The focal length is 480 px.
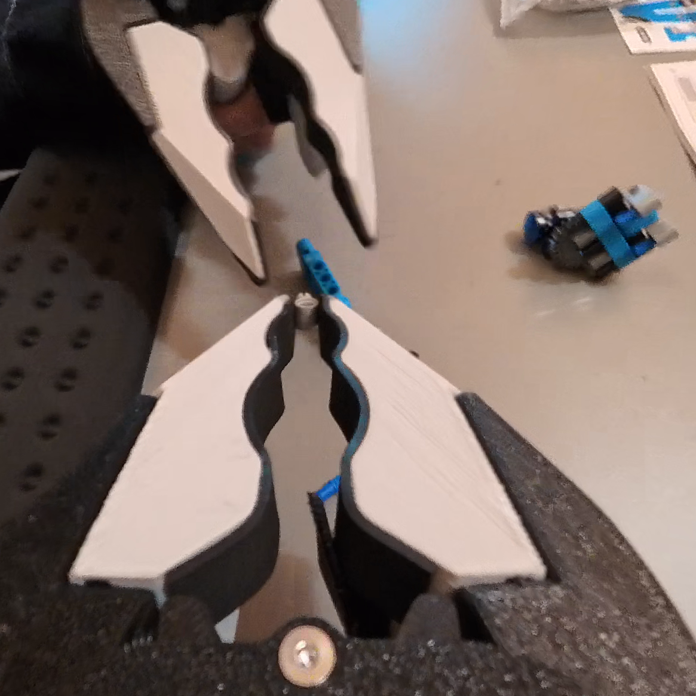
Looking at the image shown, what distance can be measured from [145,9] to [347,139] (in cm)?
8.8

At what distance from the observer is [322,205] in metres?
0.279

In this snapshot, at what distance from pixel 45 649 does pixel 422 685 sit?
0.140 feet

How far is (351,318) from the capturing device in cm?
12.0

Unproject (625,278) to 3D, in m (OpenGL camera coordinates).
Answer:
(0.128, 0.033, -0.237)

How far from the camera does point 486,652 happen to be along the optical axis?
0.174 feet

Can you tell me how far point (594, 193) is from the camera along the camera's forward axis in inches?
10.52

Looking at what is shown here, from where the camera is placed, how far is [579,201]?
266 mm

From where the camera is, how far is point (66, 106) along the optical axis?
11.11 inches

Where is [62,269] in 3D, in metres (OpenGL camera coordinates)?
(-0.145, 0.040, -0.231)

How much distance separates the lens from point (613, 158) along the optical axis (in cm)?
28.0

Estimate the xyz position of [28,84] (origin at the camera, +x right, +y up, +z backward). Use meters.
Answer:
(-0.190, 0.156, -0.271)

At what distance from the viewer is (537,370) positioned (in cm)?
21.4

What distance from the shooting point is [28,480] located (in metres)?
0.177
